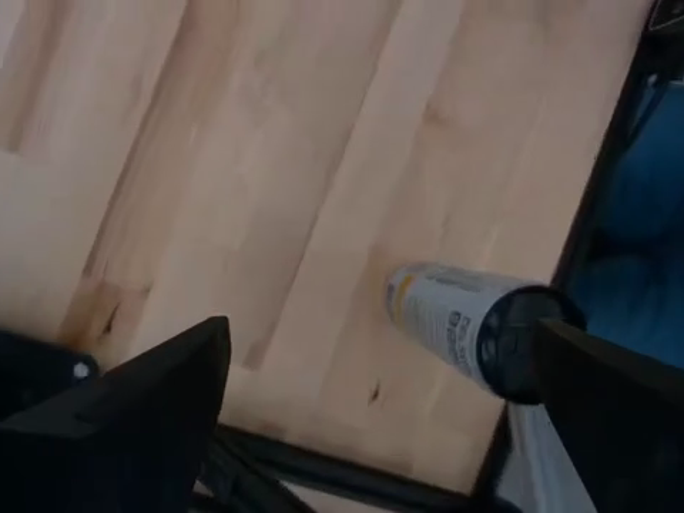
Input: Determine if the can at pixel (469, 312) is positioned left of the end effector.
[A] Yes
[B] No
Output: B
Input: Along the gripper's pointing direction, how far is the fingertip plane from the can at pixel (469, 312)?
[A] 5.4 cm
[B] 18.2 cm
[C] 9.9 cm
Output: C
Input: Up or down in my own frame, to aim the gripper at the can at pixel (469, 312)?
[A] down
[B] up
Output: A
